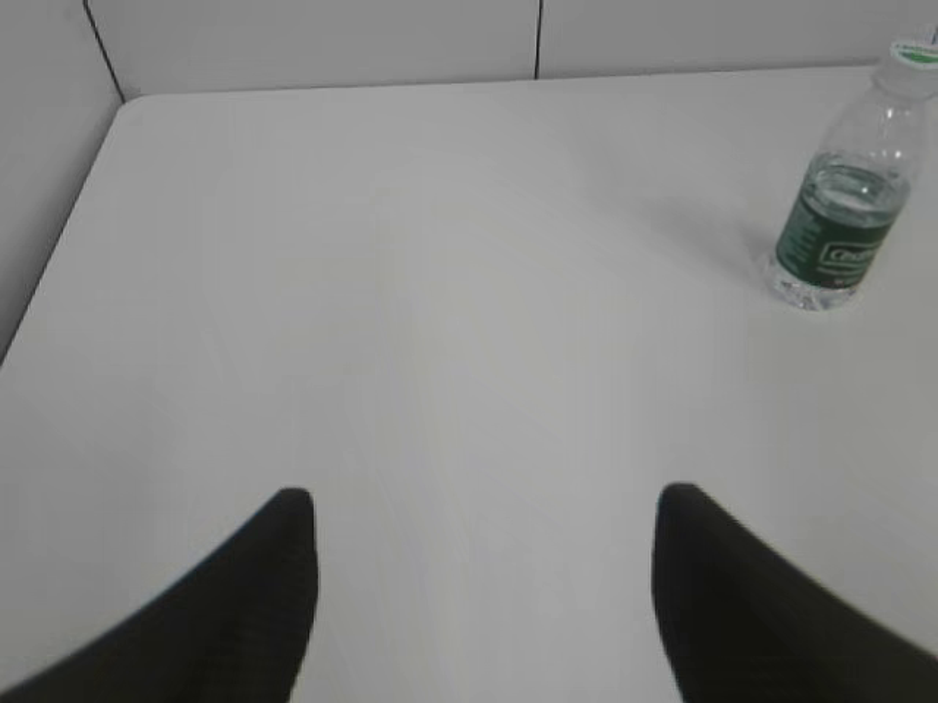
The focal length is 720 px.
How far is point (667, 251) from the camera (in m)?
0.534
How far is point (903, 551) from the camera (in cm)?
37.2
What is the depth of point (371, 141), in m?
0.639
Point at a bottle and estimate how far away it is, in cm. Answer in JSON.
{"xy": [847, 205], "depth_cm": 42.6}
